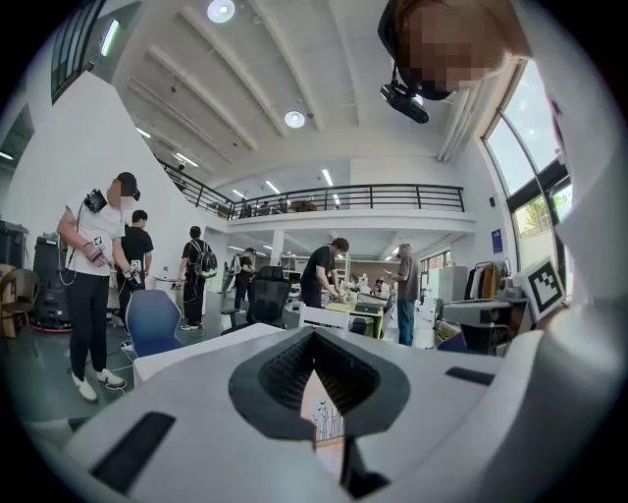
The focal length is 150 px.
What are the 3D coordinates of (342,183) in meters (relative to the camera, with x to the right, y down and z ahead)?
(1.358, -3.158, 6.065)

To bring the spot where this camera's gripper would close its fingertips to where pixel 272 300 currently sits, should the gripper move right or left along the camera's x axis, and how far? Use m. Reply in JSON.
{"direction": "left", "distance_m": 0.446}

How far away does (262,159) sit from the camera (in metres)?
5.174

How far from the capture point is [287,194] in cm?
450.4

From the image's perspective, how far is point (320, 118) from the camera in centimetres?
371.4

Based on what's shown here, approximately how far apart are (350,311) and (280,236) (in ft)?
10.474

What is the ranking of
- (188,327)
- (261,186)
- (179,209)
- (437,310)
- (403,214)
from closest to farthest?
(188,327), (179,209), (403,214), (437,310), (261,186)

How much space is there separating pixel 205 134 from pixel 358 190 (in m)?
6.236

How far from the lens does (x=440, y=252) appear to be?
177.00 inches

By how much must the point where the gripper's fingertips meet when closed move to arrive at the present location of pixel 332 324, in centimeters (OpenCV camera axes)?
(13.2, 43.2, 86.0)

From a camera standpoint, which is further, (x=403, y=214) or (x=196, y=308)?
(x=403, y=214)

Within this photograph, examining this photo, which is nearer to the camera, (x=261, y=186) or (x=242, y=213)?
(x=242, y=213)

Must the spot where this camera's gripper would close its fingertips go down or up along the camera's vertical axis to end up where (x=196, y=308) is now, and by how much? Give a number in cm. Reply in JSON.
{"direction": "down", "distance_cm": 87.8}

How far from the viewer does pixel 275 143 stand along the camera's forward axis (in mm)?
4964

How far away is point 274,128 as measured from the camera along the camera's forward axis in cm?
439.6

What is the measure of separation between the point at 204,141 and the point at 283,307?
24.010 feet

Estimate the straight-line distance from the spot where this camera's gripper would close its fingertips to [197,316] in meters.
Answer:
3.014

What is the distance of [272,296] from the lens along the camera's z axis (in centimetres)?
158.3

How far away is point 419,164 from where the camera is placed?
3.407 metres

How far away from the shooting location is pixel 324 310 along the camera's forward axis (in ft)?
3.394

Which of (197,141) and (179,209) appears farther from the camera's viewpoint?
(197,141)

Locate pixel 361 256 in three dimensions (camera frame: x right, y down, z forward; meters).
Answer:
(2.271, 0.089, 6.591)

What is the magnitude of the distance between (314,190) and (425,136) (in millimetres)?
3978

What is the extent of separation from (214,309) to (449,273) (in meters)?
6.244

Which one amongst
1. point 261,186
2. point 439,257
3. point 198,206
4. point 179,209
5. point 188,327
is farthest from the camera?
point 261,186

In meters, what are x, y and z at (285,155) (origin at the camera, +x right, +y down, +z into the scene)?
(-0.998, -3.682, 4.846)

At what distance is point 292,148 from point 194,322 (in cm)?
588.7
